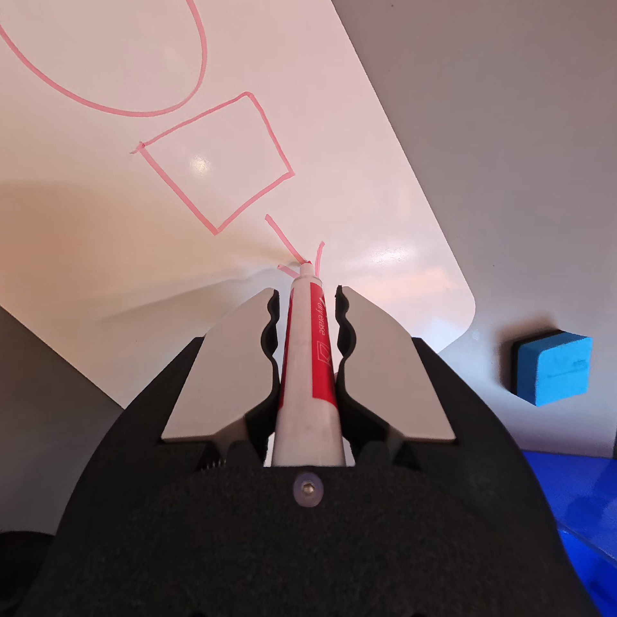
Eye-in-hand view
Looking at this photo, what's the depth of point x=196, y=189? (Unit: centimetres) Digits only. 14.1
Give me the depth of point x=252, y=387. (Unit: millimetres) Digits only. 75
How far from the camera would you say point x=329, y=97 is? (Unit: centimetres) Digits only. 14.3
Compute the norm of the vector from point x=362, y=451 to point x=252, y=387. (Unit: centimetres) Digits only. 3.4
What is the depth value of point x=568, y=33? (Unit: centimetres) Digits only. 16.0
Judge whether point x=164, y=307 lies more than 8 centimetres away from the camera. yes
